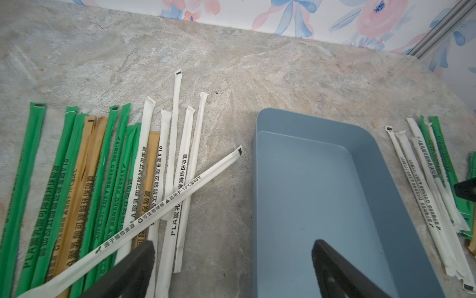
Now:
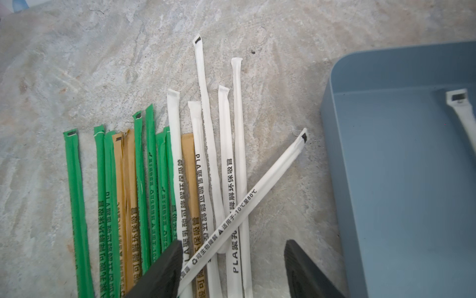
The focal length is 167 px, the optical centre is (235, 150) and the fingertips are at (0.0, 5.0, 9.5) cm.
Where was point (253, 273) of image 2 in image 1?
[186, 239]
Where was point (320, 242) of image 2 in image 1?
[239, 220]
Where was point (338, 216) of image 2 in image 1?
[253, 204]
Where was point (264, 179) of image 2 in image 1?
[208, 171]
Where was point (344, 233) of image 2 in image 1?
[254, 215]
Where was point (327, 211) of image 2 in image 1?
[247, 200]
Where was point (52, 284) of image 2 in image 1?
out of view
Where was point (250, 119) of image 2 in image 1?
[206, 133]
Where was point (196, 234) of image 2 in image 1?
[145, 203]
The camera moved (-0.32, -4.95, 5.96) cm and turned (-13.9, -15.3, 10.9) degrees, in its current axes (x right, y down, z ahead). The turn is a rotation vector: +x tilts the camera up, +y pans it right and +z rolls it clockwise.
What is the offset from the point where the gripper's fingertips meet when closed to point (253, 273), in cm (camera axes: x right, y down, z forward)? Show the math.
Match in image 1: (186, 239)
Lens distortion: small
With the camera's turn undone = (186, 239) rotated by (13.9, 15.3, -10.9) degrees = (246, 193)
Shift in y = 193 - 273 = -80 px
Pixels from centre = 193 - 150 = 43 px
Depth = (focal length * move down - pixels from centre * move ahead) / shift = (167 * (-4.95) - 43 * 5.96) / (-80) = (-826.65 - 256.28) / (-80) = -1082.93 / (-80) = 13.5 cm
Right of the camera ~ 1.5 cm
Down from the camera ~ 9.3 cm
From the fingertips = (right, down, depth) - fingertips = (1.5, 9.3, 13.5) - (0.0, 5.0, 9.5) = (1.5, 4.3, 4.0) cm
Between the fingers? no
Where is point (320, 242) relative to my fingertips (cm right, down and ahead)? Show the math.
Match in image 1: (239, 220)
Lens distortion: small
With the camera's turn undone = (239, 220) rotated by (13.9, 15.3, -10.9) degrees = (293, 172)
Shift in y = 172 - 242 = -70 px
Pixels from centre = 172 - 150 = 22 px
Depth = (focal length * move down - pixels from centre * move ahead) / shift = (167 * (-4.95) - 22 * 5.96) / (-70) = (-826.65 - 131.12) / (-70) = -957.77 / (-70) = 13.7 cm
Right of the camera ~ 7.0 cm
Down from the camera ~ 7.0 cm
From the fingertips = (right, down, depth) - fingertips = (7.0, 7.0, 13.7) - (0.0, 5.0, 9.5) = (7.0, 2.0, 4.2) cm
Between the fingers? no
